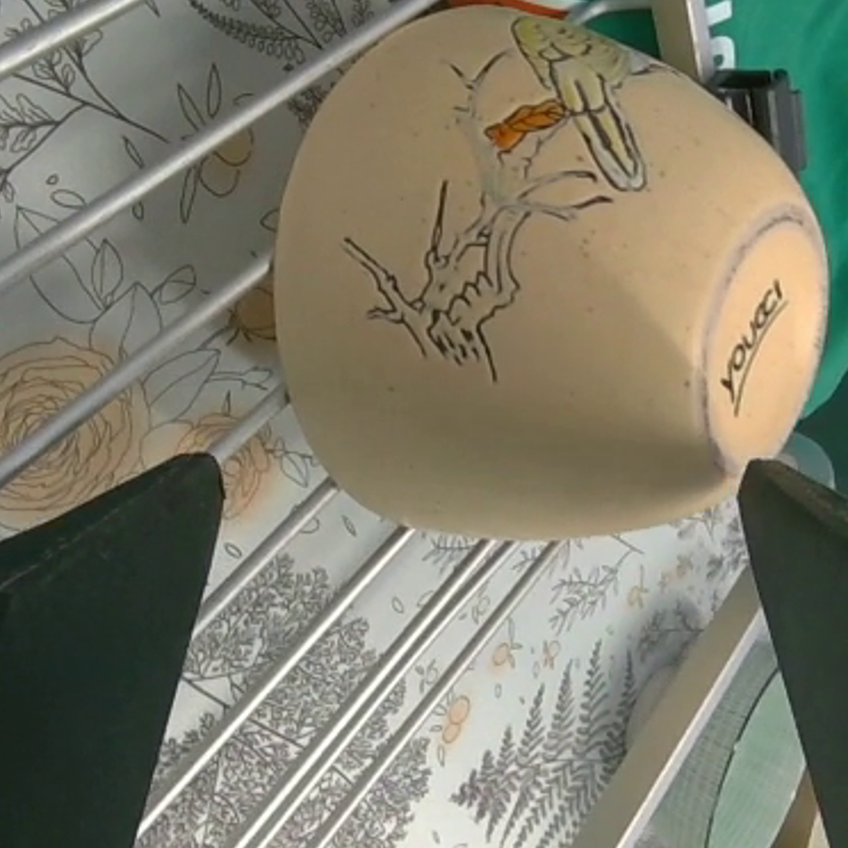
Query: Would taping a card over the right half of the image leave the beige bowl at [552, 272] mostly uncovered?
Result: no
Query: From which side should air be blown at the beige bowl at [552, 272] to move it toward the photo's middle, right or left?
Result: right
